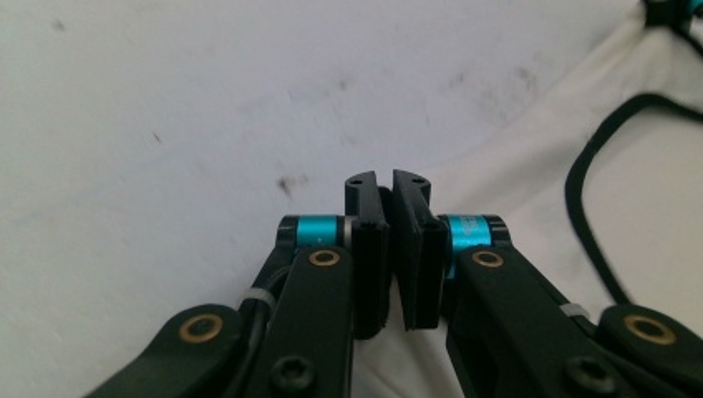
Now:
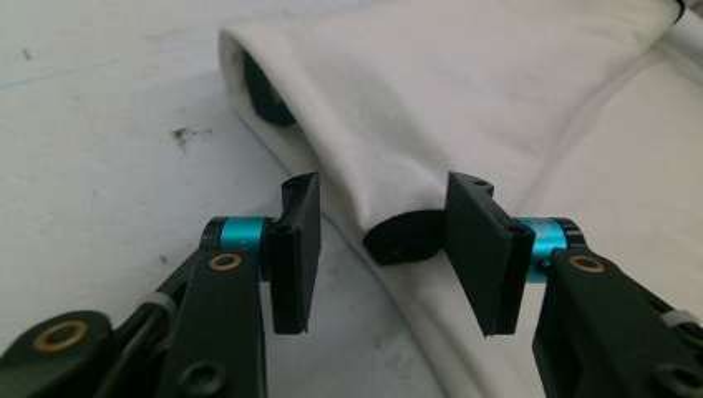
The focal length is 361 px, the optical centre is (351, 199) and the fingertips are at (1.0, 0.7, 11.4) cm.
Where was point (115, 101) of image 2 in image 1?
[227, 164]
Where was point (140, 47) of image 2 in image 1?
[235, 117]
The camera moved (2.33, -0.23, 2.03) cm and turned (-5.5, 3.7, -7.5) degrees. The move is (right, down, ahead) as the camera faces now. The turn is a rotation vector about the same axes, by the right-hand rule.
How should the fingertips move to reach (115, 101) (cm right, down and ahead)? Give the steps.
Same point in image 1: (227, 164)
Lens distortion: small
With the camera's turn undone = (227, 164) rotated by (5.5, -3.7, 7.5) degrees = (206, 109)
Disparity in x = 206 − 115 = 91 px
Pixels from centre = 206 − 351 = -145 px
Depth = (focal length × move right − pixels from centre × move ahead) ÷ disparity = (361 × 2.33 − (-145) × 2.03) ÷ 91 = (841.13 − (-294.35)) ÷ 91 = 1135.48 ÷ 91 = 12.5 cm
Right of the camera = (x − centre x) × depth ÷ focal length = (115 − 351) × 12.5 ÷ 361 = -8.2 cm
Down from the camera = (y − centre y) × depth ÷ focal length = (101 − 199) × 12.5 ÷ 361 = -3.4 cm
Offset = (right, down, depth) − fingertips = (-8.2, -3.4, 12.5) − (1.0, 0.7, 11.4) = (-9.2, -4.1, 1.1) cm
Between the fingers? no
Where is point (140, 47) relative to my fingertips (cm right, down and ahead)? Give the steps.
Same point in image 1: (235, 117)
Lens distortion: small
With the camera's turn undone = (235, 117) rotated by (5.5, -3.7, 7.5) degrees = (220, 60)
Disparity in x = 220 − 140 = 80 px
Pixels from centre = 220 − 351 = -131 px
Depth = (focal length × move right − pixels from centre × move ahead) ÷ disparity = (361 × 2.33 − (-131) × 2.03) ÷ 80 = (841.13 − (-265.93)) ÷ 80 = 1107.06 ÷ 80 = 13.8 cm
Right of the camera = (x − centre x) × depth ÷ focal length = (140 − 351) × 13.8 ÷ 361 = -8.1 cm
Down from the camera = (y − centre y) × depth ÷ focal length = (47 − 199) × 13.8 ÷ 361 = -5.8 cm
Offset = (right, down, depth) − fingertips = (-8.1, -5.8, 13.8) − (1.0, 0.7, 11.4) = (-9.1, -6.5, 2.4) cm
Between the fingers? no
